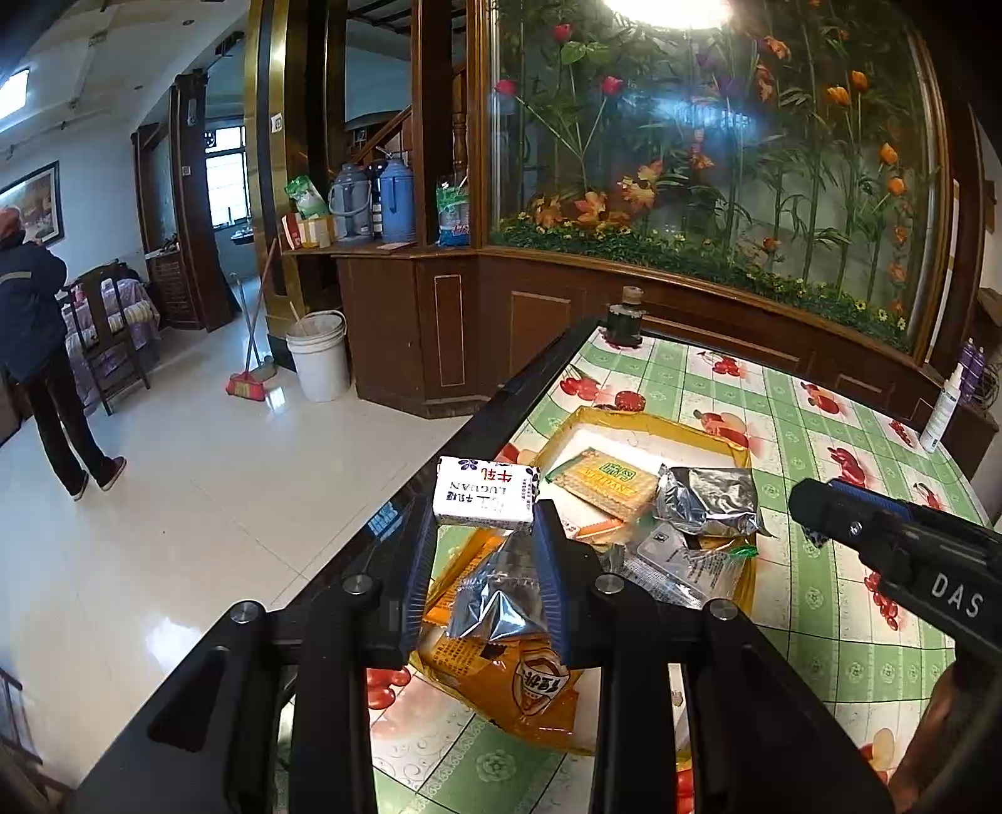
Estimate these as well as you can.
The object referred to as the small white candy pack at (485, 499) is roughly 3.1 centimetres long.
